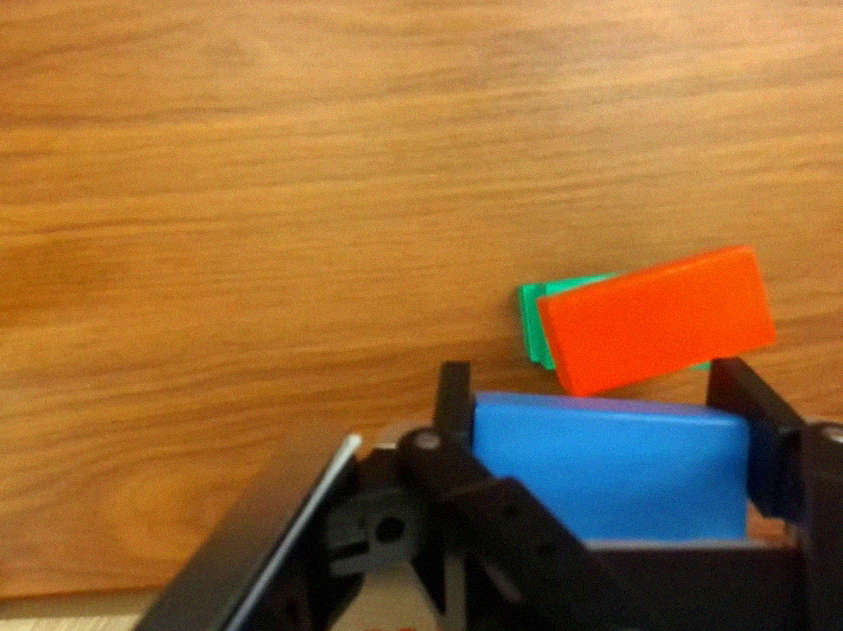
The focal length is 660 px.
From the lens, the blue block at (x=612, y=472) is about 6 inches away.
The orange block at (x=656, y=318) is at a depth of 7 inches.
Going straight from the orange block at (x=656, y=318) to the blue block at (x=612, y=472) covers 2 inches.
